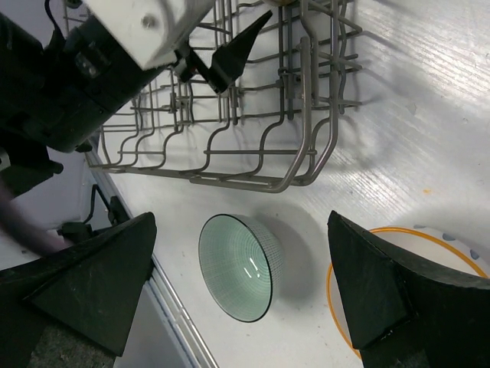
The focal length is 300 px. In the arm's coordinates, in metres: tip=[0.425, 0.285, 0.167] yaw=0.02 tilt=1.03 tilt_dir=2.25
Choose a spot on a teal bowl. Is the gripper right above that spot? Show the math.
Teal bowl: at (240, 253)
Spot straight below the gripper: (375, 187)
Error right in the image ≈ -0.146 m
Error up in the image ≈ -0.091 m
Image right, in the arm's axes = (cos(yaw), sin(yaw)) = (cos(0.02), sin(0.02)) = (1.000, 0.020)
Image up, in the arm's axes = (-sin(yaw), cos(yaw)) = (-0.020, 1.000)
Move = error right × image right + error up × image up = -0.146 × (1.000, 0.020) + (-0.091) × (-0.020, 1.000) = (-0.144, -0.094) m
New position = tip + move = (0.425, 0.285) + (-0.144, -0.094) = (0.281, 0.191) m
Distance to move = √((-0.144)² + (-0.094)²) = 0.172 m
Lined up (within 0.02 m)? 0.172 ≥ 0.02, so no
